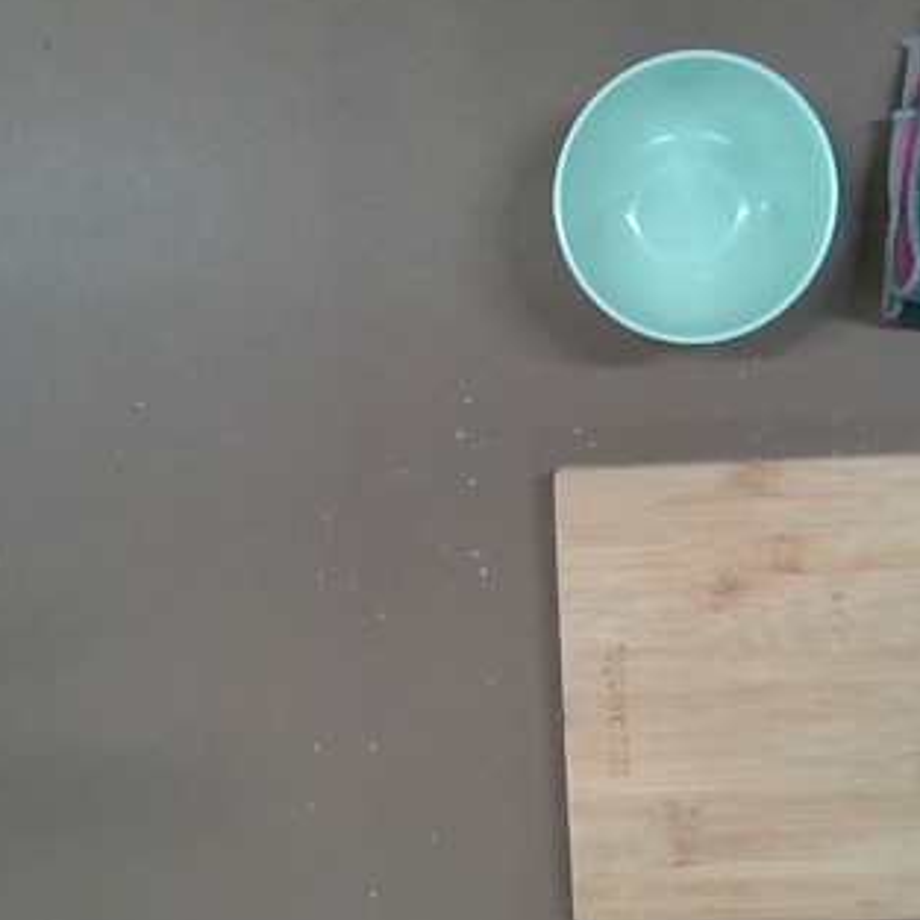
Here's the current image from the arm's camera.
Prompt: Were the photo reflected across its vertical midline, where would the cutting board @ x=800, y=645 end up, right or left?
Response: Left.

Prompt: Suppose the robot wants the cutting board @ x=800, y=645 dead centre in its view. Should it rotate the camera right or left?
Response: Right.

